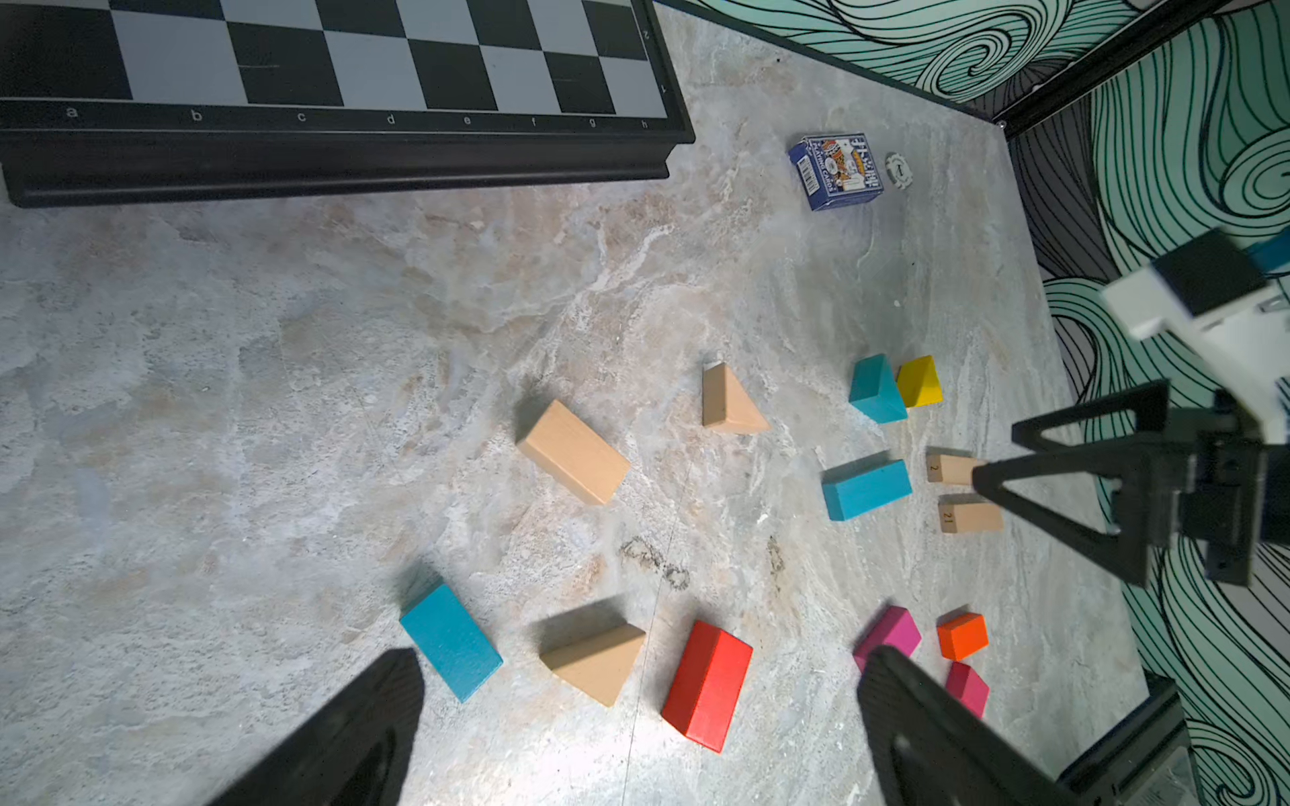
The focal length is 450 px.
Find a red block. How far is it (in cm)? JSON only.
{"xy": [705, 684], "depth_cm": 26.8}
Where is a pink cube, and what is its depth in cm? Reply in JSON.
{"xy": [893, 631], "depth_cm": 35.6}
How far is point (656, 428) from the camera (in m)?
0.315
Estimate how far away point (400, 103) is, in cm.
23.9
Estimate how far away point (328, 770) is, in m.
0.067
